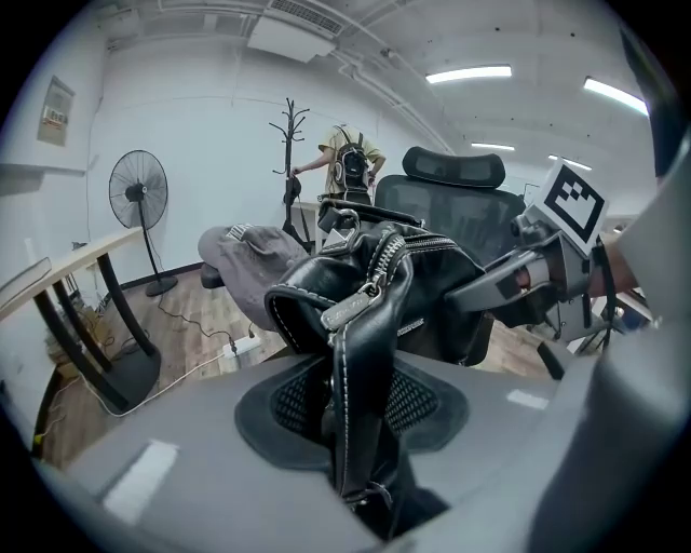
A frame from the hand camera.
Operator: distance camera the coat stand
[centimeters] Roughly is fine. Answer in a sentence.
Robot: From where the picture was taken, the coat stand is about 124 cm away.
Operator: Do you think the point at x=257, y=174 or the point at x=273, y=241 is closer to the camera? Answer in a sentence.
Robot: Measured from the camera, the closer of the point at x=257, y=174 and the point at x=273, y=241 is the point at x=273, y=241.
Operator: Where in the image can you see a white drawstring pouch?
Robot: I can't find the white drawstring pouch in this picture.
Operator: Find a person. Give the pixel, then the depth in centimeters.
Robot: x=334, y=143, 112 cm
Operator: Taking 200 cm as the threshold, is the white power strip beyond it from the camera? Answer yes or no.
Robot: No
